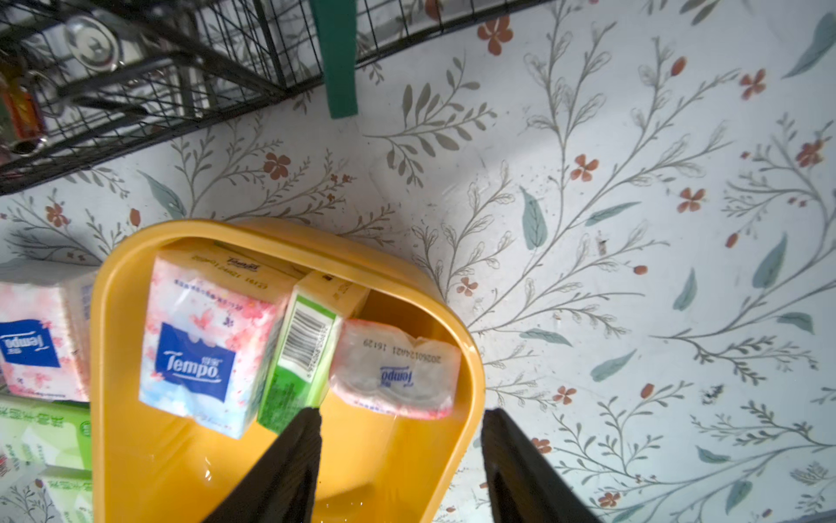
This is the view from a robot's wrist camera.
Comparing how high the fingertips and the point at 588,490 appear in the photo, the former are higher.
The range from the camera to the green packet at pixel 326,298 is 5.2 in.
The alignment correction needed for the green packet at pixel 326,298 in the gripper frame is 1.4 in left and 0.5 in up.
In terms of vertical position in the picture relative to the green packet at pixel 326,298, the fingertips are further down.
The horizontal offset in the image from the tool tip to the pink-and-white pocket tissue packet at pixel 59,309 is 7.8 in left.
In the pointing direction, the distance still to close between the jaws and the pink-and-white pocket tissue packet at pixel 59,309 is 2.8 in.
